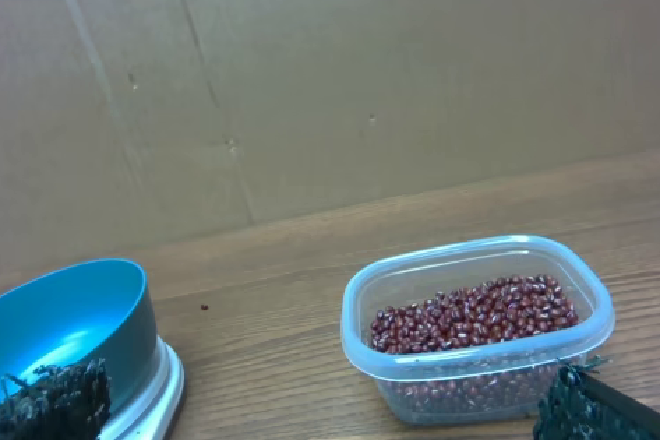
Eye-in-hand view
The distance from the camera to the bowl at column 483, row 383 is 0.25 metres.
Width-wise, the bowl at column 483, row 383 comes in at 0.15 metres.
